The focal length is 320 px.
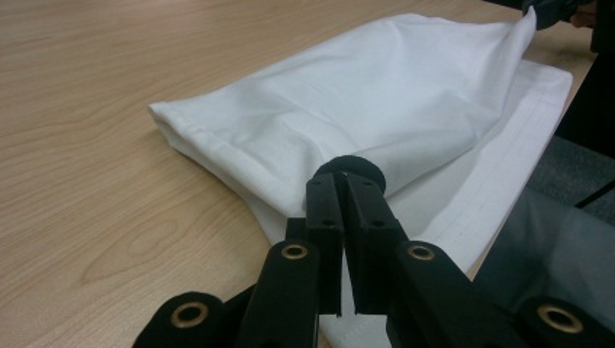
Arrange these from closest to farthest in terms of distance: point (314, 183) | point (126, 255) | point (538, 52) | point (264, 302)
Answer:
point (264, 302) < point (314, 183) < point (126, 255) < point (538, 52)

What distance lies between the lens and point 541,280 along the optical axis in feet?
0.990

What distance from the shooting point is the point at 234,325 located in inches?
2.37

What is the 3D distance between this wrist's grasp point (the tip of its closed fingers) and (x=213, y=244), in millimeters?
71

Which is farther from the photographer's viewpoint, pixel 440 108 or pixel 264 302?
pixel 440 108

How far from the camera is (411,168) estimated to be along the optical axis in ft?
0.578

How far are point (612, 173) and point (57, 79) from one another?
1913 mm

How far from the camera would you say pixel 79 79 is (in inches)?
9.90

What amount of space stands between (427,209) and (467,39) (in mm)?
218

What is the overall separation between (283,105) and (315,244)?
152 millimetres

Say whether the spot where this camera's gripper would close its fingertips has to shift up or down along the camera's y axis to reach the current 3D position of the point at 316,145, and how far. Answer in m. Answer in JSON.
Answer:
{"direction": "up", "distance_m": 0.024}

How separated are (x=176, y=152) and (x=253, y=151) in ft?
0.190

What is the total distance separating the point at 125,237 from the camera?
15.0 cm

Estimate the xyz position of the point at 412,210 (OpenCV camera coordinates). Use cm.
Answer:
(5.6, 2.0, 16.9)

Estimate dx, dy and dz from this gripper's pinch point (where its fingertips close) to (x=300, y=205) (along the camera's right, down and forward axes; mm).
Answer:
(-13, 6, 27)

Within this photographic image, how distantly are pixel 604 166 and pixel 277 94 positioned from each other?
5.912 ft

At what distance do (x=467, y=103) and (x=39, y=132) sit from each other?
30.3cm

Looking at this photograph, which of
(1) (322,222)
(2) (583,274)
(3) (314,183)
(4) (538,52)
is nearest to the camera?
(1) (322,222)

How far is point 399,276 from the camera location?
0.064m

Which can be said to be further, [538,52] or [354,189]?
[538,52]

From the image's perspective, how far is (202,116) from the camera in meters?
0.202

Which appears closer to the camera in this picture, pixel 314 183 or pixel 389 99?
pixel 314 183

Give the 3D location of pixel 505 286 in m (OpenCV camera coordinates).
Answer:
(0.190, 0.108, 0.301)

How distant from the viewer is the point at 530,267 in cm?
31.1

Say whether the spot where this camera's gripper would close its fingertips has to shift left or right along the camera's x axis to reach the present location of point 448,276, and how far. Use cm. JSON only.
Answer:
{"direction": "right", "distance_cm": 1.8}

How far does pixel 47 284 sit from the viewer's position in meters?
0.131

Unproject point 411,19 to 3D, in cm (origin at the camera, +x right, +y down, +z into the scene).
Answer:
(10.9, -16.4, 33.1)
